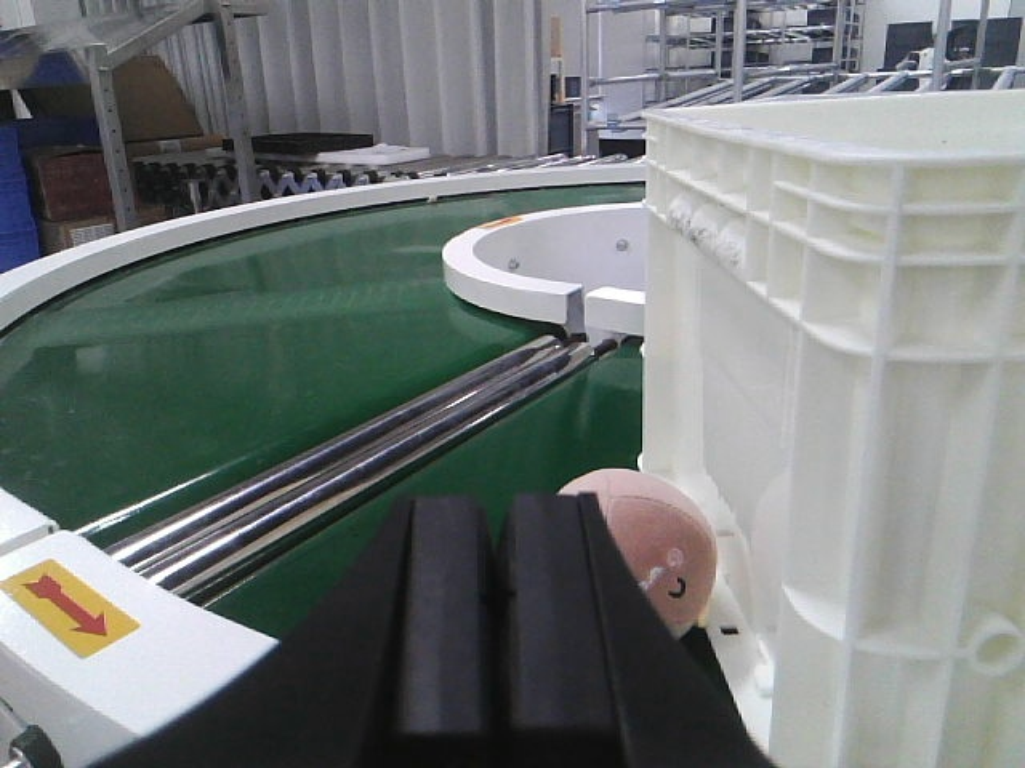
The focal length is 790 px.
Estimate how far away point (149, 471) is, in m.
0.562
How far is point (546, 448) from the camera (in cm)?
57.1
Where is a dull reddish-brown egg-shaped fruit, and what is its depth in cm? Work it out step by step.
Position in the image: (649, 536)
Opposite edges: (603, 469), (709, 599)
Span in the image = √((709 - 603)² + (599 - 469)²) = 168 px
Real span ≈ 6.8 cm
Depth = focal length × real span / span in the image = 790 × 6.8 / 168 = 32.0 cm
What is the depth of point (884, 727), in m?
0.232
